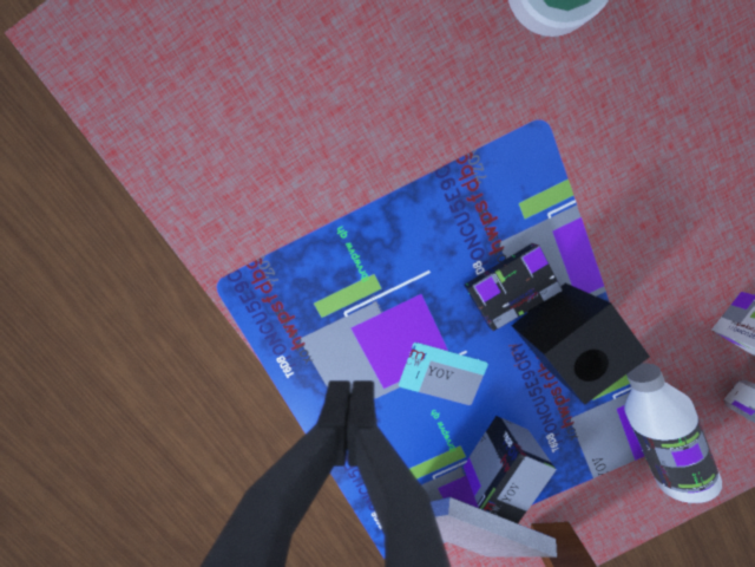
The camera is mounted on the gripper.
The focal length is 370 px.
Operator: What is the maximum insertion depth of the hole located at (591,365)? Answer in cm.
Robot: 2.1 cm
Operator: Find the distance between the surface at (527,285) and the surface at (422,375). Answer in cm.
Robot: 14.4 cm
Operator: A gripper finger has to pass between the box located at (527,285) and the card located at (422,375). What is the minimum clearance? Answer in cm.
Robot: 3.9 cm
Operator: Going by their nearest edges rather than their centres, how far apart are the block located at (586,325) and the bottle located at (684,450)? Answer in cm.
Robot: 4.7 cm
